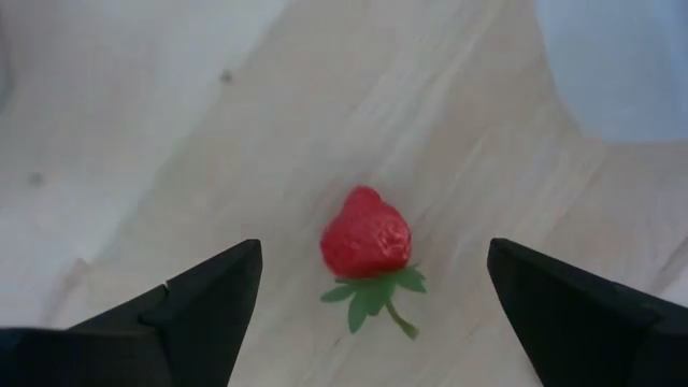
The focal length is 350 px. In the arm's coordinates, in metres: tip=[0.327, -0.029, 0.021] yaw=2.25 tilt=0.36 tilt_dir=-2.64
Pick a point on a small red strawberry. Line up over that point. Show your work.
Small red strawberry: at (367, 235)
Where the gripper would land: (376, 254)
Offset right in the image: about -0.003 m
Offset up in the image: about 0.006 m
Image right, in the arm's axes = (cos(yaw), sin(yaw)) = (cos(2.25), sin(2.25)) = (-0.628, 0.778)
Image up, in the arm's axes = (-sin(yaw), cos(yaw)) = (-0.778, -0.628)
Move = offset right * image right + offset up * image up = -0.003 * (-0.628, 0.778) + 0.006 * (-0.778, -0.628) = (-0.003, -0.006) m
Goal = tip + move = (0.327, -0.029) + (-0.003, -0.006) = (0.324, -0.035) m
Length of the move = sqrt((-0.003)^2 + (-0.006)^2) = 0.007 m
Lined up to begin with (within 0.02 m)? 0.007 < 0.02, so yes
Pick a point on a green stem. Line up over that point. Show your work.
Green stem: at (406, 327)
Where the gripper would land: (376, 254)
Offset right in the image: about 0.016 m
Offset up in the image: about -0.035 m
Image right, in the arm's axes = (cos(yaw), sin(yaw)) = (cos(2.25), sin(2.25)) = (-0.628, 0.778)
Image up, in the arm's axes = (-sin(yaw), cos(yaw)) = (-0.778, -0.628)
Move = offset right * image right + offset up * image up = 0.016 * (-0.628, 0.778) + (-0.035) * (-0.778, -0.628) = (0.017, 0.034) m
Goal = tip + move = (0.327, -0.029) + (0.017, 0.034) = (0.344, 0.005) m
Length of the move = sqrt(0.017^2 + 0.034^2) = 0.038 m
Lined up to begin with (within 0.02 m)? 0.038 >= 0.02, so no
